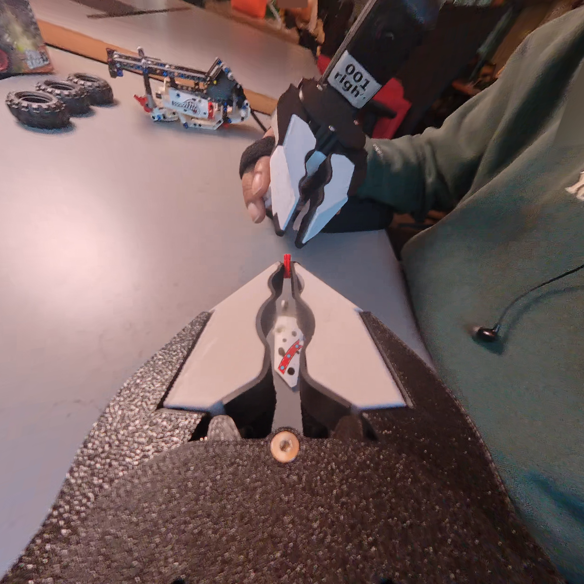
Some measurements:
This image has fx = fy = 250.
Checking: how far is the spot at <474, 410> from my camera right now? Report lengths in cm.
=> 19.1
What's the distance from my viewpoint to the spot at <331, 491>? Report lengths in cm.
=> 4.6
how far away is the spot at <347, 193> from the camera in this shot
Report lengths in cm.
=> 19.7
